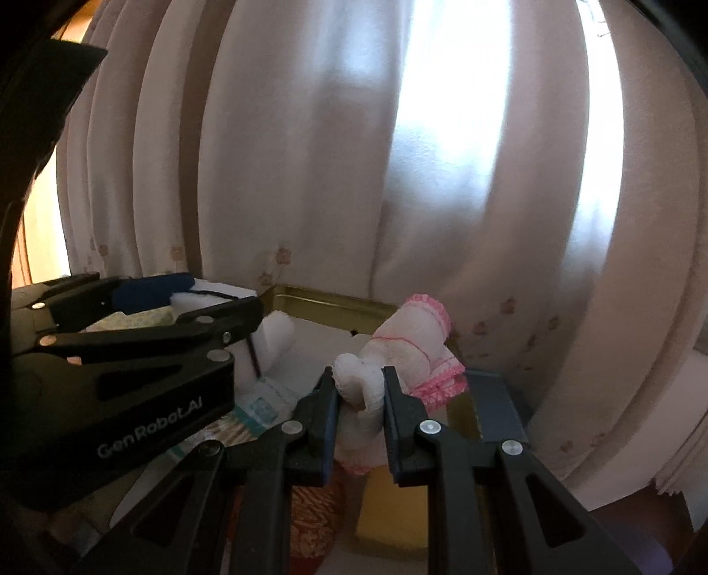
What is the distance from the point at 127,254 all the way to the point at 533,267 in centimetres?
49.0

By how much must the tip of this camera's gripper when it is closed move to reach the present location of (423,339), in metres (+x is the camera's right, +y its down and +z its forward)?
(0.034, -0.018, 0.010)

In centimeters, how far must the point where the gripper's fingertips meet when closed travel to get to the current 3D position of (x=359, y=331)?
17.4

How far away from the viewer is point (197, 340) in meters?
0.076

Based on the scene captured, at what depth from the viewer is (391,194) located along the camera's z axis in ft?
0.726

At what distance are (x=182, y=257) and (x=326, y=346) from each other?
20.0cm

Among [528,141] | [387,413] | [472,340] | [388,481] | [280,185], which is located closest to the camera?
[387,413]

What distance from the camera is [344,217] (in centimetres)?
23.8

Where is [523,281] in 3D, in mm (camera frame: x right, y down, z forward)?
(159, -23, 225)

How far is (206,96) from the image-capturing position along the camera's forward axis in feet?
0.613

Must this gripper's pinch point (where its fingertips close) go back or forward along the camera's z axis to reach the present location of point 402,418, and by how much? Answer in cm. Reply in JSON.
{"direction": "back", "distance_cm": 4.6}

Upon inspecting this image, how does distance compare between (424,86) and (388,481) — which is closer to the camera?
(388,481)

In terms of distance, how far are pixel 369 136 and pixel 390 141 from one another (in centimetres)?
1.8

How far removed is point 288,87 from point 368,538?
31.5 centimetres

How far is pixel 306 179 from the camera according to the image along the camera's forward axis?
22.4cm

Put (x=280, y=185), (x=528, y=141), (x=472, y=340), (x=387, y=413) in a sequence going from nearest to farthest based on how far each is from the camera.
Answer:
(x=387, y=413)
(x=528, y=141)
(x=280, y=185)
(x=472, y=340)

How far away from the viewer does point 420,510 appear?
0.099 m

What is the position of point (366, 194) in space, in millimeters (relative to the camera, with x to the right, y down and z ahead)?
(8, -96, 223)

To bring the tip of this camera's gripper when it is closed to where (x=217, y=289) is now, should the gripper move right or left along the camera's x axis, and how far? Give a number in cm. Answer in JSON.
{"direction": "left", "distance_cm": 8.1}

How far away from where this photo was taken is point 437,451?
0.217 ft

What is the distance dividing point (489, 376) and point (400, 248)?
7.09 inches

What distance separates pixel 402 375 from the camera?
0.126 metres

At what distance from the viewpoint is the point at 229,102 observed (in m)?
0.186

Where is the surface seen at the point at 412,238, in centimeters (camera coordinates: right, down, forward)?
(5.0, -6.0, 23.9)

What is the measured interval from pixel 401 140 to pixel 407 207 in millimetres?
61

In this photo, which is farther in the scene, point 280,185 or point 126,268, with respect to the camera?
point 126,268
